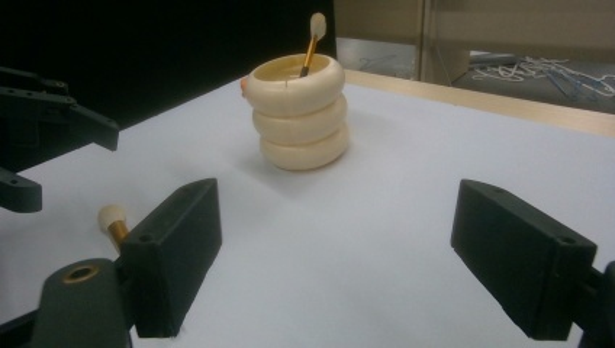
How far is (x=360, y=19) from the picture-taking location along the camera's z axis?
1710 millimetres

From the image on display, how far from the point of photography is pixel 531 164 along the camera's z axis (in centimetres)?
29.2

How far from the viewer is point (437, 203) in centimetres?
27.2

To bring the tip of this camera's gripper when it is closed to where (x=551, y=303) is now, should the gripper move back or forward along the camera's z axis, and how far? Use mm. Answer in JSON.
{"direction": "back", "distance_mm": 44}

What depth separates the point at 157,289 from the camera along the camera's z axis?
6.6 centimetres

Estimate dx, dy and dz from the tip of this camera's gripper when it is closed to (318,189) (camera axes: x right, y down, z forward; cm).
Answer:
(0.2, 0.8, 19.9)

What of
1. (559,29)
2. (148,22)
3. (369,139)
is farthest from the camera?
(559,29)

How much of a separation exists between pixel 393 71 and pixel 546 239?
221.6cm

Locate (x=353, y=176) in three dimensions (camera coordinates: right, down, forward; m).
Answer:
(0.047, 0.002, 0.320)

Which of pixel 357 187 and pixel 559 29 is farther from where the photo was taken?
pixel 559 29

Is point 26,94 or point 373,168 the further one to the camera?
point 373,168

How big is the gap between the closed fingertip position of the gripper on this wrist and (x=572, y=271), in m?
0.068

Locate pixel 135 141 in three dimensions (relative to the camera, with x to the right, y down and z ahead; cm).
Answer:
(-24.9, -4.7, 45.5)

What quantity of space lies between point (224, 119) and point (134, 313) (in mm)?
430

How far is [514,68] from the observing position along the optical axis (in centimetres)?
197.7

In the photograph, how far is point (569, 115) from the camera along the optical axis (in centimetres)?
38.4

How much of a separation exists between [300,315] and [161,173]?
257 millimetres

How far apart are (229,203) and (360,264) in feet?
0.480

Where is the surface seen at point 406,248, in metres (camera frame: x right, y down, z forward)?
(0.076, 0.057, 0.239)

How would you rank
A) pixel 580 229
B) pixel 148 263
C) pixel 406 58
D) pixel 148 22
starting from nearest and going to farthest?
1. pixel 148 263
2. pixel 580 229
3. pixel 148 22
4. pixel 406 58

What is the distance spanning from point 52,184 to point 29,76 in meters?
0.202

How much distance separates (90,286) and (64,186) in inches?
16.31

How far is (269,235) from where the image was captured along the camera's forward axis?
0.890 feet

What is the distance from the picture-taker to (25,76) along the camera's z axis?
24.0cm

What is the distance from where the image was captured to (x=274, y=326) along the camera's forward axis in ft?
0.672

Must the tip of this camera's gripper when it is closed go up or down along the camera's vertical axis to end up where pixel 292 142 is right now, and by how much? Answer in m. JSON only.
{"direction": "up", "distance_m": 0.037}
